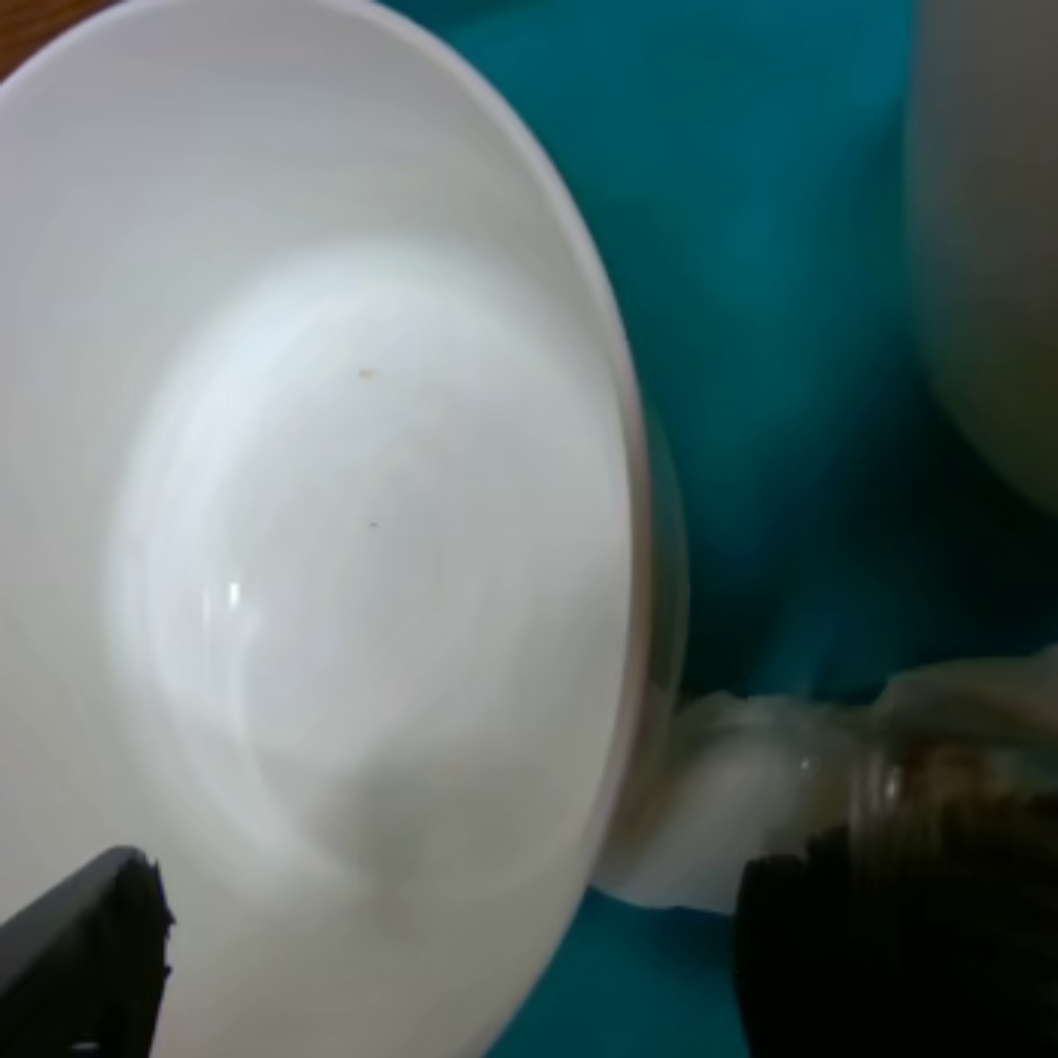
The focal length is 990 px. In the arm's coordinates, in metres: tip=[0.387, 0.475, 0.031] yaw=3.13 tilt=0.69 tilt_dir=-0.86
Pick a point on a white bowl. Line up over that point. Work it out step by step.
White bowl: pixel (244, 548)
Going straight down, the gripper lands at: (568, 842)
Offset right in the picture: about -0.053 m
Offset up in the picture: about 0.038 m
Picture right, in the arm's axes = (cos(yaw), sin(yaw)) = (cos(3.13), sin(3.13)) = (-1.000, 0.012)
Picture up, in the arm's axes = (-sin(yaw), cos(yaw)) = (-0.012, -1.000)
Move = offset right * picture right + offset up * picture up = -0.053 * (-1.000, 0.012) + 0.038 * (-0.012, -1.000) = (0.053, -0.039) m
New position = tip + move = (0.387, 0.475) + (0.053, -0.039) = (0.440, 0.436) m
Length of the move = sqrt(0.053^2 + (-0.039)^2) = 0.066 m
Lined up already (within 0.02 m)? 0.066 >= 0.02, so no
